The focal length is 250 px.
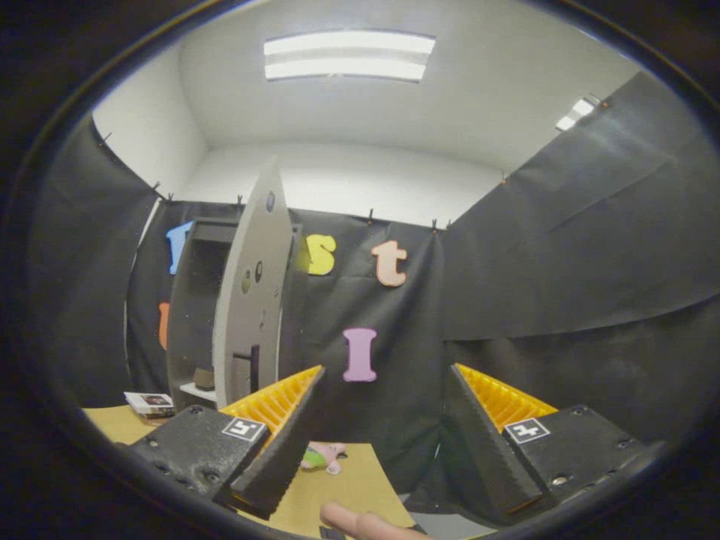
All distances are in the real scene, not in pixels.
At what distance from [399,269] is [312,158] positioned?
142.4 centimetres

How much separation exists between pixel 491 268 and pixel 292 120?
6.711ft

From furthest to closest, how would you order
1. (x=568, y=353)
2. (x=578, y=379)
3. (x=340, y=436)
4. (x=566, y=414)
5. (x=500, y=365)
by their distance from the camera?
(x=340, y=436), (x=500, y=365), (x=568, y=353), (x=578, y=379), (x=566, y=414)

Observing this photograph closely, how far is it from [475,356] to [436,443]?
0.61 m

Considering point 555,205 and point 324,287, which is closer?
point 555,205

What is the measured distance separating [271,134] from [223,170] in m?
0.57

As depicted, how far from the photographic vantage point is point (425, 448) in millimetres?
882

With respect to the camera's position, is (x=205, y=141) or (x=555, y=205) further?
(x=205, y=141)

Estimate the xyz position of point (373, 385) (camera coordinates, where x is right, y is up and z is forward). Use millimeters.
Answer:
(47, -598, 995)

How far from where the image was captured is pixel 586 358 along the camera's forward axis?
0.39m

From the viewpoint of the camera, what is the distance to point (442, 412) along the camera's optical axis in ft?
3.16

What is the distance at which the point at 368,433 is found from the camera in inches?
35.76

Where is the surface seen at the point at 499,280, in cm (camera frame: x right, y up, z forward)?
(49.6, -3.8, 77.4)

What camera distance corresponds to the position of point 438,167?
1981 mm

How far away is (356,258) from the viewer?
1.20 meters

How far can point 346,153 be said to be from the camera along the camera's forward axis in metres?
1.93

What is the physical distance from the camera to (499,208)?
827 mm

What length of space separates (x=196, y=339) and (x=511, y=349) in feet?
3.66

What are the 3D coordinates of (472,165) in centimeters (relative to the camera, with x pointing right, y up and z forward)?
(107.9, 121.8, 205.9)

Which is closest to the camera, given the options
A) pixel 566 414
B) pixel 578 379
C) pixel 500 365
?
pixel 566 414

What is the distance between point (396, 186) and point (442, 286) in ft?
3.54

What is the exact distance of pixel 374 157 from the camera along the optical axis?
1.94m

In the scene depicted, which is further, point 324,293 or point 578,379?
point 324,293
